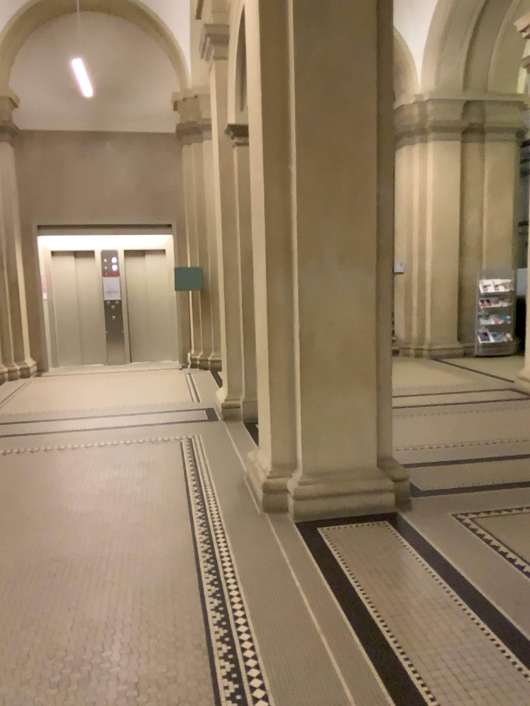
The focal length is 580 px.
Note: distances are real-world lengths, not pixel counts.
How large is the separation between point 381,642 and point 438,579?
2.15 feet

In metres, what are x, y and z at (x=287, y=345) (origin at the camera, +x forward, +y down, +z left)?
(3.94, 0.00, -0.16)

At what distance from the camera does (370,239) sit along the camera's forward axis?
3832 mm

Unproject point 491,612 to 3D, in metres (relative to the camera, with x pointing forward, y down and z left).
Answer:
(2.74, 1.26, -1.07)

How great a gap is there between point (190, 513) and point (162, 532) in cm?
32

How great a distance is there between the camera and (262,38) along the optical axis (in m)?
3.81

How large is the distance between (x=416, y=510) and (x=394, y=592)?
3.54ft

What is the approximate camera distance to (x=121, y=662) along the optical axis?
2482mm

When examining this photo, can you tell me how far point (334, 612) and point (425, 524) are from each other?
1178mm

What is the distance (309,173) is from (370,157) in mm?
412

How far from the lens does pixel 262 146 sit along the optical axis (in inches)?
154

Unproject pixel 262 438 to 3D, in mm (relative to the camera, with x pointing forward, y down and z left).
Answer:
(4164, 670, 12)

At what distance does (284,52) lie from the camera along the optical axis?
3723mm

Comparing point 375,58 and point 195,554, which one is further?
point 375,58

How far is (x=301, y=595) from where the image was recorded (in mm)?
2943

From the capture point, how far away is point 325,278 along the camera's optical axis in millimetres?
3811

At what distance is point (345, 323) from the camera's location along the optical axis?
12.7 feet

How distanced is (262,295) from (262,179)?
782mm

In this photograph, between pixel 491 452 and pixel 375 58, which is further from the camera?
pixel 491 452

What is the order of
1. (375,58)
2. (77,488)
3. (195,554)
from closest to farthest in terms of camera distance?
(195,554), (375,58), (77,488)

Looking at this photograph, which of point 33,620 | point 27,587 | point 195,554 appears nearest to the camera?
point 33,620

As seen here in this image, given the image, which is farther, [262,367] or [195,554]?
[262,367]

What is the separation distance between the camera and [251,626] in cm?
269
